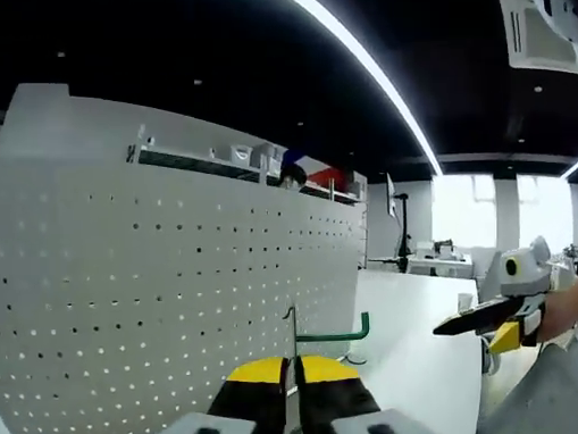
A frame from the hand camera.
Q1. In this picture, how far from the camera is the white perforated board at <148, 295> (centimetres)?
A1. Approx. 21.1 cm

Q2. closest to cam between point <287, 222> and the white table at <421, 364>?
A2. Point <287, 222>

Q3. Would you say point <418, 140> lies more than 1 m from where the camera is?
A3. Yes

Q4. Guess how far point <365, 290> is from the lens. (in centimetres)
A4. Approx. 126.3 cm

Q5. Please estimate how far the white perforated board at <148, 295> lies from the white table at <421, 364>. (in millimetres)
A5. Approx. 591 mm

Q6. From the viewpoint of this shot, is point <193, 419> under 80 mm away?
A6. Yes

